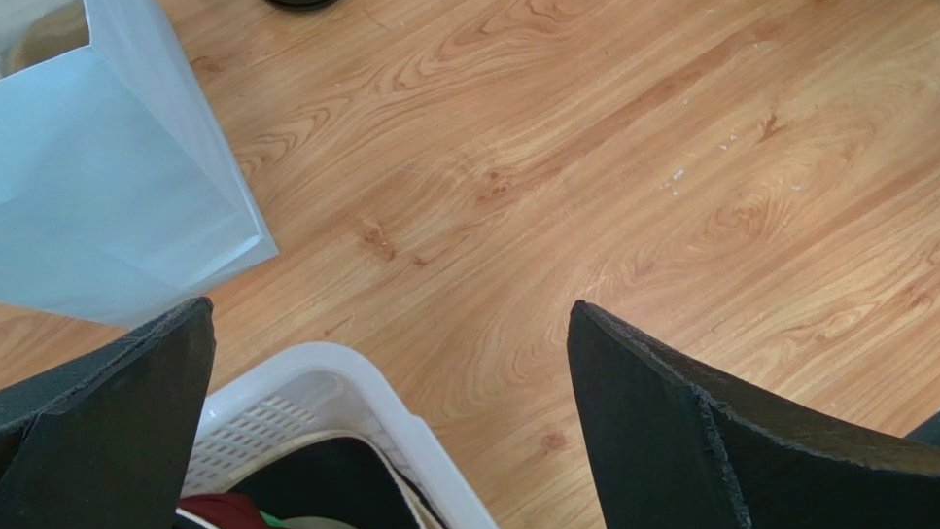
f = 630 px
* **the white paper bag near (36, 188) offset from gripper (L/R):** 0.121m to the left.
* **fingers to the white basket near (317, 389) forward along the tool axis:** 0.071m.
* **end effector advance needed to reach the white paper bag:** 0.068m.
* **hand lateral shift for the white basket:** 0.040m to the left.
